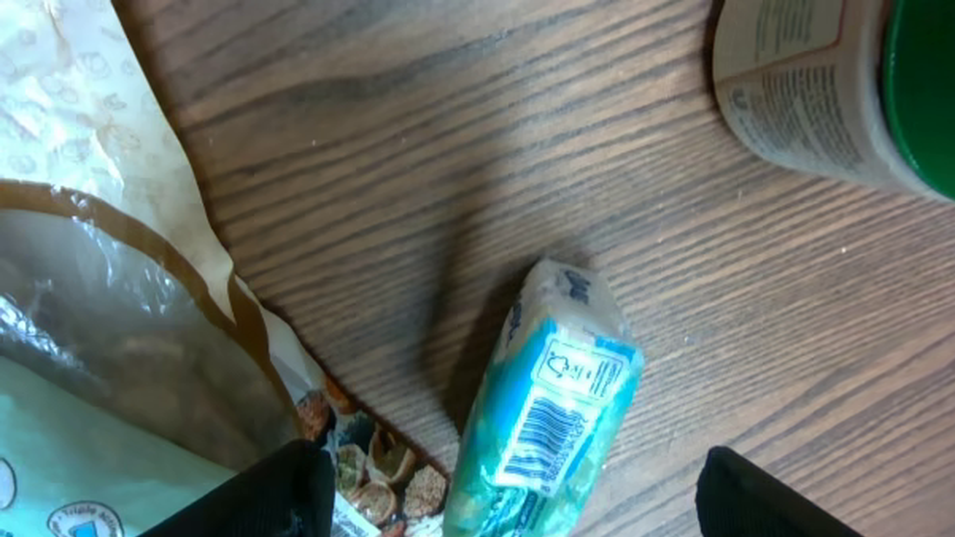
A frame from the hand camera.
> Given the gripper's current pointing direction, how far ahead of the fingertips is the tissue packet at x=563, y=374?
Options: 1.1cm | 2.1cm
2.1cm
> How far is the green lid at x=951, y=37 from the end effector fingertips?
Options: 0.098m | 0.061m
0.098m
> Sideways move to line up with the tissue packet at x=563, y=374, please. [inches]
right 0.5in
